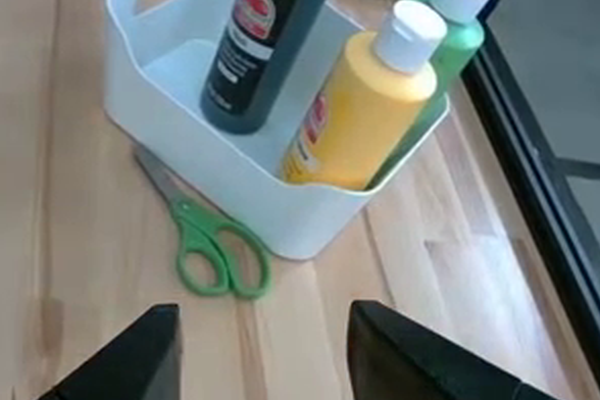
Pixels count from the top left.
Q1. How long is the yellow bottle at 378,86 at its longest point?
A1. approx. 99 mm

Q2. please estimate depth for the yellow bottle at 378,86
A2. approx. 308 mm

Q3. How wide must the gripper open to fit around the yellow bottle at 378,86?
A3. approx. 45 mm

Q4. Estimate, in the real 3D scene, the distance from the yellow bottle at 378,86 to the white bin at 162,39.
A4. approx. 206 mm

